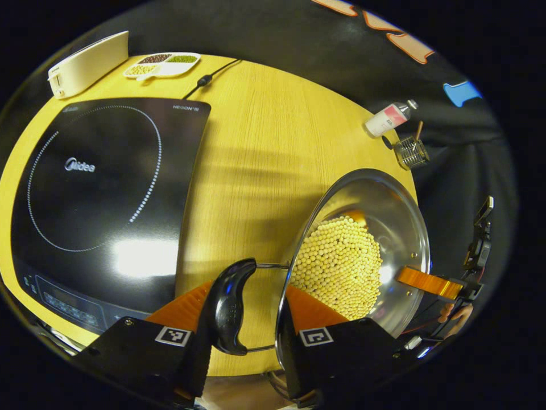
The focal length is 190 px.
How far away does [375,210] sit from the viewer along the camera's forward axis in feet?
0.670

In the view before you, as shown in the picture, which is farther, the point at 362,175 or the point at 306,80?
the point at 306,80

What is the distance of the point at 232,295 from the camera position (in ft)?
0.301

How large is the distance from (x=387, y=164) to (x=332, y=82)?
0.254m

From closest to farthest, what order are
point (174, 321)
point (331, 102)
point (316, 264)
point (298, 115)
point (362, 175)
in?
point (174, 321), point (362, 175), point (316, 264), point (298, 115), point (331, 102)

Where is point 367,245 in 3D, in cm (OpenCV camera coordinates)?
(12.8, 5.8, 21.3)

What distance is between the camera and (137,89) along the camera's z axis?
0.549 feet

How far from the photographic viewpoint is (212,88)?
0.731 feet

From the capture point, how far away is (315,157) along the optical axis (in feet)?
0.854

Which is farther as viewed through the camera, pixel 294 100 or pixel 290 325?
pixel 294 100

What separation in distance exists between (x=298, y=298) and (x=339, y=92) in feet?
1.586

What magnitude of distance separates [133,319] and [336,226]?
20.9 centimetres

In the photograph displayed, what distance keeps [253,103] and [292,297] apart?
0.289 meters

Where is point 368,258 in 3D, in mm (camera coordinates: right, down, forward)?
(132, 79, 211)

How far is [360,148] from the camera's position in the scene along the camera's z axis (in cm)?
32.7

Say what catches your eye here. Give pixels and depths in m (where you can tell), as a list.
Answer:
- pot (383, 228): 0.213 m
- wooden table (257, 142)
- black cable (209, 78)
- induction cooktop (103, 199)
- wire basket (411, 152)
- bottle (388, 118)

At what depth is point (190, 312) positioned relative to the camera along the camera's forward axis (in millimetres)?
81

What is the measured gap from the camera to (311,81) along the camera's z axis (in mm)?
327
